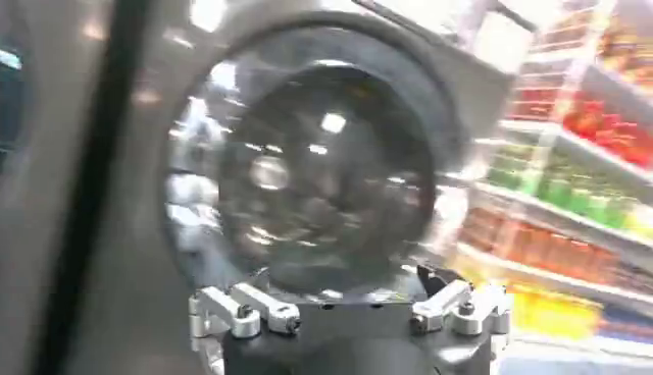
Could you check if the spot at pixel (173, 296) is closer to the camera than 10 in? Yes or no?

No.

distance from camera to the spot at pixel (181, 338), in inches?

Around 24.9 in.

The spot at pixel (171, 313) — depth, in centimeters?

Around 62.0 cm.

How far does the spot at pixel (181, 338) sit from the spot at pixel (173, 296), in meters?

Around 0.087 m.

